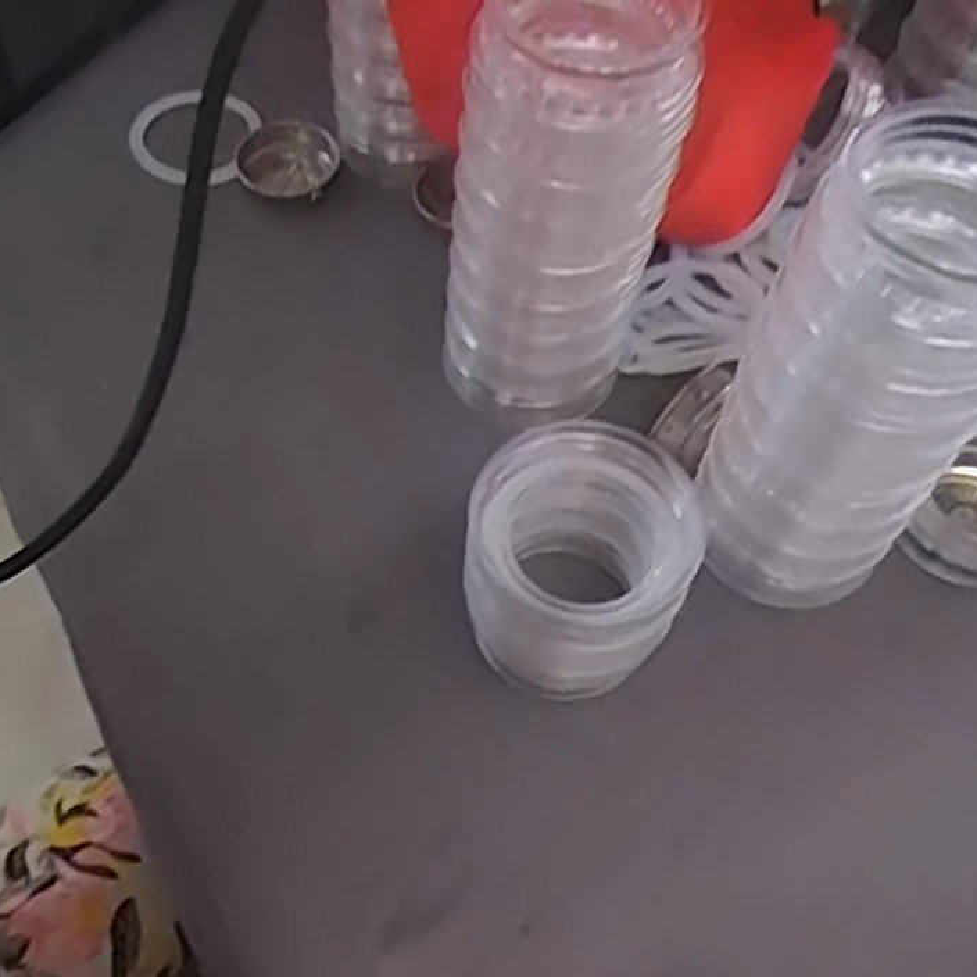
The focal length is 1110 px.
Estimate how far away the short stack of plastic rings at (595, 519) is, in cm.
35.6
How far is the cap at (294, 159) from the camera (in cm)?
48.7
